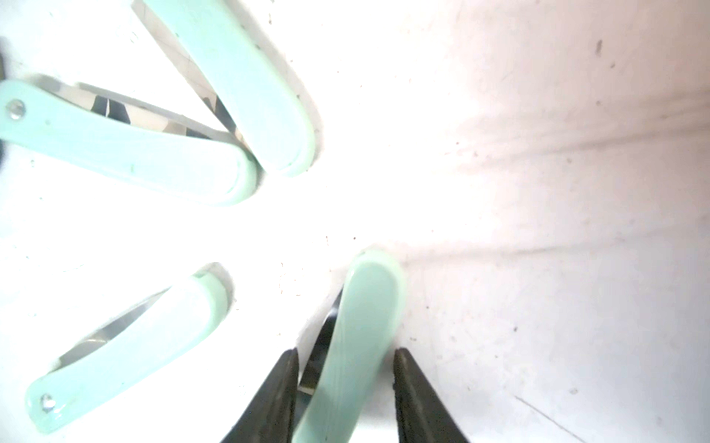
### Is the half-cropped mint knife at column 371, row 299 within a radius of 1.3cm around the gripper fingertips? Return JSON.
{"value": false}

